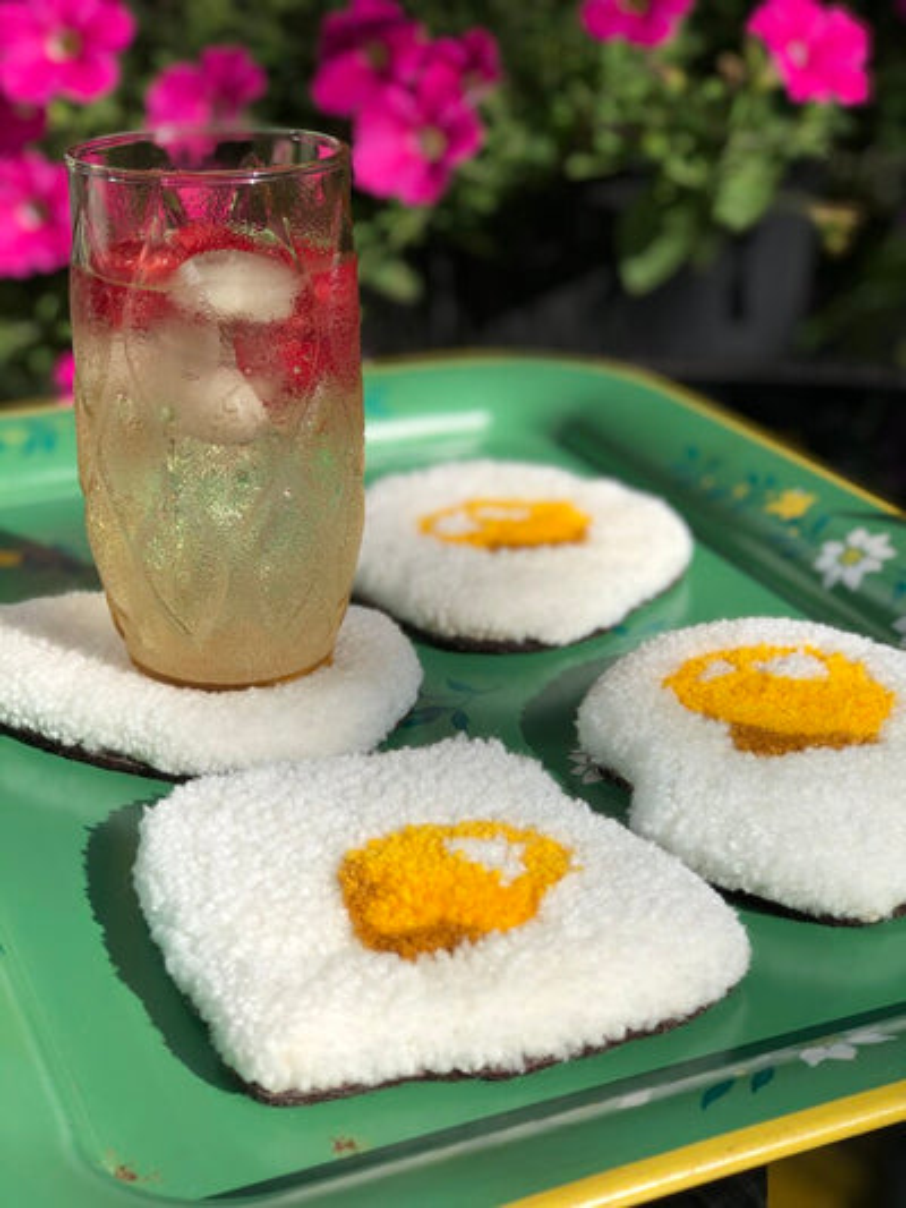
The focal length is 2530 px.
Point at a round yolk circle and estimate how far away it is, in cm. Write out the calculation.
Position in the image: (447, 885)
Edges: (345, 903), (569, 860)
Apparent size = √((569 - 345)² + (903 - 860)²) = 228 px
True size ≈ 4.8 cm
Depth = focal length × true size / apparent size = 2530 × 4.8 / 228 = 53.3 cm
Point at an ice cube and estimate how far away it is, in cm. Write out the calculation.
Position in the image: (195, 384)
Edges: (134, 336), (254, 436)
Apparent size = √((254 - 134)² + (436 - 336)²) = 156 px
True size ≈ 3.6 cm
Depth = focal length × true size / apparent size = 2530 × 3.6 / 156 = 58.4 cm
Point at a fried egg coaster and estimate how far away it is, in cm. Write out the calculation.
Position in the image: (420, 919)
Edges: (139, 896), (746, 941)
Apparent size = √((746 - 139)² + (941 - 896)²) = 609 px
True size ≈ 12.6 cm
Depth = focal length × true size / apparent size = 2530 × 12.6 / 609 = 52.3 cm
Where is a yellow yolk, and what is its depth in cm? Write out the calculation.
Position in the image: (784, 696)
Edges: (664, 681), (889, 710)
Apparent size = √((889 - 664)² + (710 - 681)²) = 227 px
True size ≈ 5.3 cm
Depth = focal length × true size / apparent size = 2530 × 5.3 / 227 = 59.1 cm
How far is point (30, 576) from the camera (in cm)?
71.7
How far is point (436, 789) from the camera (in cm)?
56.9
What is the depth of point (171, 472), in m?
0.589
